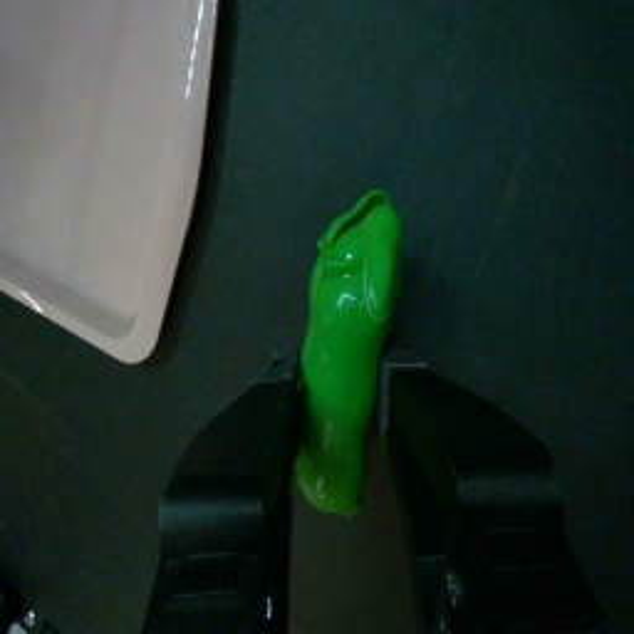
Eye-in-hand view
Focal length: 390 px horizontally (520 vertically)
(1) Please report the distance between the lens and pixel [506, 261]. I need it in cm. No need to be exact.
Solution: 13
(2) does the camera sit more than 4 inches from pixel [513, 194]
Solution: yes
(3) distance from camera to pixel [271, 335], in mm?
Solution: 162
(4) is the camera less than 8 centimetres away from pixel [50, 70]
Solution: no
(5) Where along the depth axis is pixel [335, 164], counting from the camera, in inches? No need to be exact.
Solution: 6
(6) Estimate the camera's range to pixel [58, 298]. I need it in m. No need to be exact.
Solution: 0.20
